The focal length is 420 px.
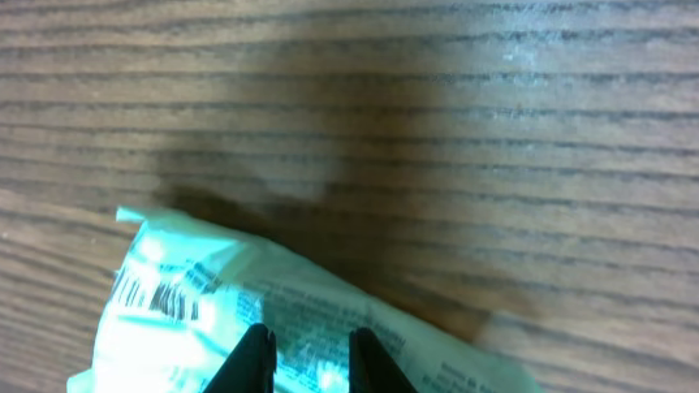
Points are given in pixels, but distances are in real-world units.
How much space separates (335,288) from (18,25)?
0.115 m

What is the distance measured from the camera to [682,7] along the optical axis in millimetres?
93

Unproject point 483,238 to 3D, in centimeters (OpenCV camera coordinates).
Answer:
(3.4, 1.1, 11.0)

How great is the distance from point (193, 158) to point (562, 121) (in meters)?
0.095

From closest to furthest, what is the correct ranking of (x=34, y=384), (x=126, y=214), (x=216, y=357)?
1. (x=216, y=357)
2. (x=126, y=214)
3. (x=34, y=384)

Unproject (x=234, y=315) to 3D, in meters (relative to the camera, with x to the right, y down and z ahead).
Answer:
(-0.027, 0.028, 0.097)

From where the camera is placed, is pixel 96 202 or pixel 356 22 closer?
pixel 356 22

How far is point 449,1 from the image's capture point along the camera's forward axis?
0.323ft

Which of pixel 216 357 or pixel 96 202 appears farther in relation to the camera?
pixel 96 202

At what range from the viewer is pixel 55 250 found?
12.8 centimetres

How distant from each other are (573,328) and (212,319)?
9.2 centimetres

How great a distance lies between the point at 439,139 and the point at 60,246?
0.120 meters

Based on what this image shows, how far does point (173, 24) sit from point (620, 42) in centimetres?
10.7

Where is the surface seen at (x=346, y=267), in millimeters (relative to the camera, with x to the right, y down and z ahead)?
(-1, 20, 117)

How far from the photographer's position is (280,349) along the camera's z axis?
93 millimetres

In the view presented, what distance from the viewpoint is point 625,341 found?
4.41 inches

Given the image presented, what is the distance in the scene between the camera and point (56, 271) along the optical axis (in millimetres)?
130

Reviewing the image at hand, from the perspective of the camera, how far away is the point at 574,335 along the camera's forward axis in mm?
113

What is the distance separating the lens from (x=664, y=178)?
10.2 centimetres

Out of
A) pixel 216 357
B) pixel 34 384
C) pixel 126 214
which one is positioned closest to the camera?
pixel 216 357

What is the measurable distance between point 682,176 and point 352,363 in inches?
3.41

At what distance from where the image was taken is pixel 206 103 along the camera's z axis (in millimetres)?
111

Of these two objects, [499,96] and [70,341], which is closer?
[499,96]
